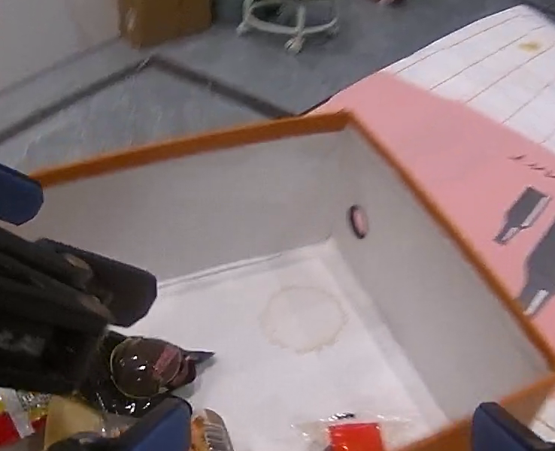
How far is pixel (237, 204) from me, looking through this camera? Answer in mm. About 367 millimeters.
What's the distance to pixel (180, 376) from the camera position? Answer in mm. About 315 millimeters.
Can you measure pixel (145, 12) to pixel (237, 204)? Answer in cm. About 136.5 centimeters.
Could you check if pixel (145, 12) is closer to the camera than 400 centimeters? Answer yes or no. Yes.
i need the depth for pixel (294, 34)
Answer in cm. About 158.2 centimeters.
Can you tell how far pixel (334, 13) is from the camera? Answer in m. About 1.659 meters.
